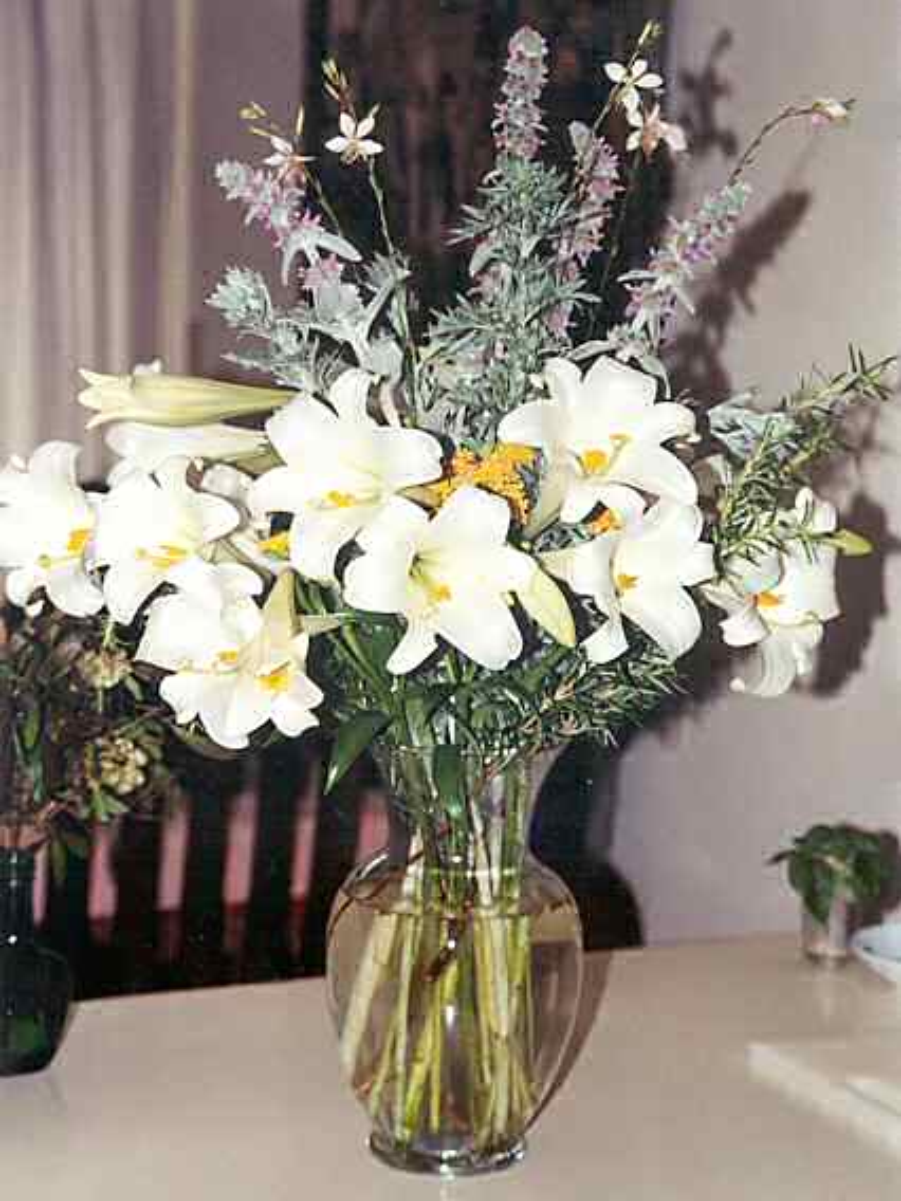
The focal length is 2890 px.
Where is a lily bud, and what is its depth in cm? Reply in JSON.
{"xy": [174, 398], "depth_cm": 190.5}
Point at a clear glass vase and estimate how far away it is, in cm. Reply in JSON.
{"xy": [455, 967], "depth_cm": 199.0}
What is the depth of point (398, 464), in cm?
183.1
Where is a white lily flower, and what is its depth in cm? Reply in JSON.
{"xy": [339, 470], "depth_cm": 184.0}
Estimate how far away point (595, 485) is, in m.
1.867
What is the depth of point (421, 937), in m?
1.996
